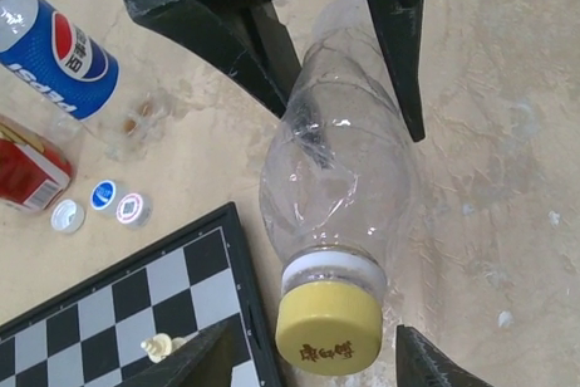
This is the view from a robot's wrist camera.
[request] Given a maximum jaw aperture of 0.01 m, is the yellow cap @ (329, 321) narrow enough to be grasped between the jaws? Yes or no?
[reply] no
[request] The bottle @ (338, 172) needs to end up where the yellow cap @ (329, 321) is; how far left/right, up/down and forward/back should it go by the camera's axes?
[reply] left 0.002 m, down 0.042 m, back 0.025 m
